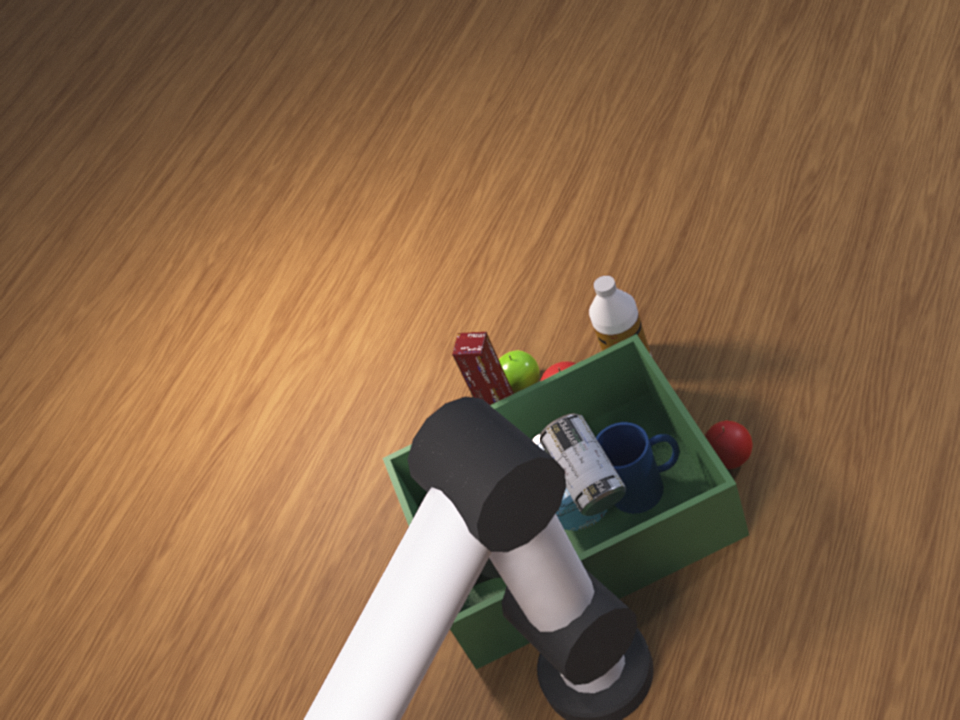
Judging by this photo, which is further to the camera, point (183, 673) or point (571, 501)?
point (183, 673)

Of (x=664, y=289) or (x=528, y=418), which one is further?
(x=664, y=289)

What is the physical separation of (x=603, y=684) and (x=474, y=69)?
4.662 ft

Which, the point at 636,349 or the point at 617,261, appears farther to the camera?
the point at 617,261

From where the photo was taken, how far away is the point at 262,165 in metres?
2.495

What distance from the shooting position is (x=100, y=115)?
282.4cm

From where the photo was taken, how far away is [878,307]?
178.4cm

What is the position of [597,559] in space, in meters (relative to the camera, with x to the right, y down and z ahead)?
(0.147, 0.250, 1.526)

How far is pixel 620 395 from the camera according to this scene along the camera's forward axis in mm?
1789

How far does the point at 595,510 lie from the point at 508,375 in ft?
1.099

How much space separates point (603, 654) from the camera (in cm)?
140.4

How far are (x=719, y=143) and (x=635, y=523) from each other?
0.779 metres

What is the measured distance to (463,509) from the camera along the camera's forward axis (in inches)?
45.60

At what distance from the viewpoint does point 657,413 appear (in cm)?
177.6

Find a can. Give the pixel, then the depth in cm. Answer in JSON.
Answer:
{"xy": [583, 464], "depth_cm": 155.7}

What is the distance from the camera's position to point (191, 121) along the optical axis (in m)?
2.688

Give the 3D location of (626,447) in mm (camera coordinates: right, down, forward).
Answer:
(202, 121, 1682)

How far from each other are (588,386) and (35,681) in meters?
0.925
